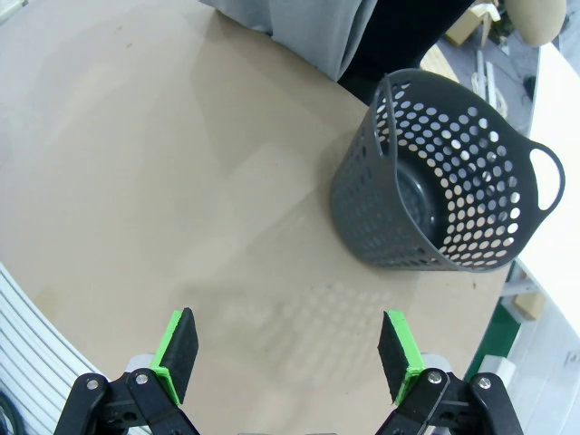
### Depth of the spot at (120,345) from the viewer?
Looks like 0.373 m.

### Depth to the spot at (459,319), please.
The spot at (459,319) sits about 0.499 m away.

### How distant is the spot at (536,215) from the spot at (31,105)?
I'd say 0.776 m.

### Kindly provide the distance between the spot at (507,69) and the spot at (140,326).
~3.196 m

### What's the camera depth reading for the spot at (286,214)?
That's 0.468 m.

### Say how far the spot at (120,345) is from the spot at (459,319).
Straight line: 0.528 m.

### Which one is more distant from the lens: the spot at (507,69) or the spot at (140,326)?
The spot at (507,69), it's more distant.

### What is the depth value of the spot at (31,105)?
Its depth is about 0.408 m.

